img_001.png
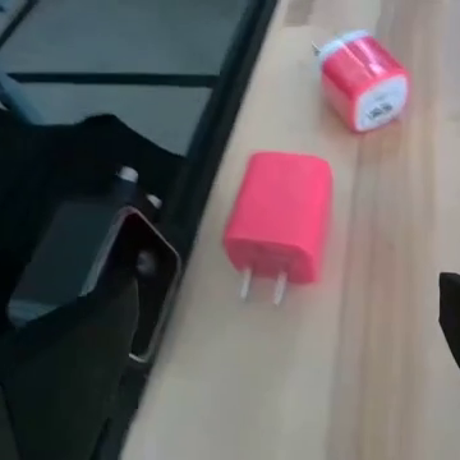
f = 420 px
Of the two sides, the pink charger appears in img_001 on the right.
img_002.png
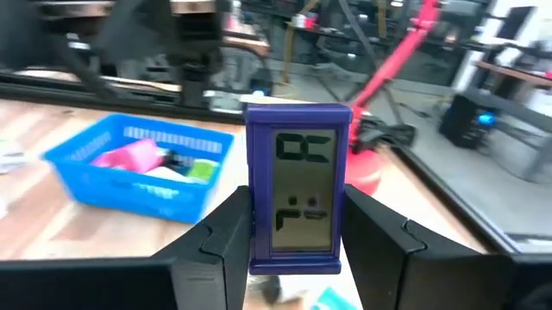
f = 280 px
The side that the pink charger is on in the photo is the left.
